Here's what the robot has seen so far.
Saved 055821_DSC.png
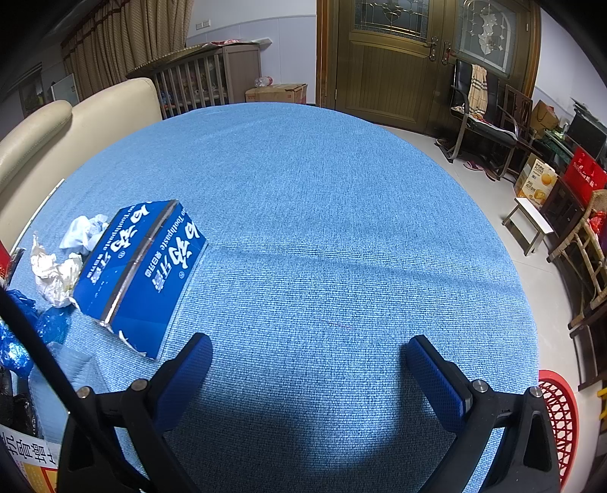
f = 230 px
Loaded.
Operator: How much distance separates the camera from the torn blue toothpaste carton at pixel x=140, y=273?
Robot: 10.1 cm
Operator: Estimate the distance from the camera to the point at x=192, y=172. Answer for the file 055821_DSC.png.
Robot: 22.3 cm
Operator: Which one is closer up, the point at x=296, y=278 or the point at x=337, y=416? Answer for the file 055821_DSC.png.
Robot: the point at x=337, y=416
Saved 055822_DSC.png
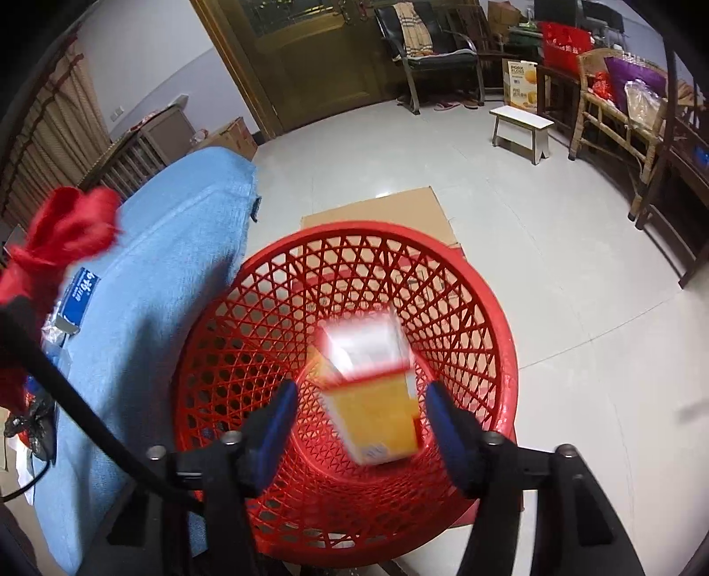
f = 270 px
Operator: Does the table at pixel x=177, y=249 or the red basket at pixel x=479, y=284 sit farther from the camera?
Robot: the table
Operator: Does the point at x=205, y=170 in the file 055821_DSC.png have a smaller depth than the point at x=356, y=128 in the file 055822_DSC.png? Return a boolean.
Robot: true
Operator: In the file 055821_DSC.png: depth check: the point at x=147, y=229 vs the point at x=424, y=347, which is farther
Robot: the point at x=147, y=229
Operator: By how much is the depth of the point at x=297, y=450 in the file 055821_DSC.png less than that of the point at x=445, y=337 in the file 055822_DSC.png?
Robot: 13.5 cm
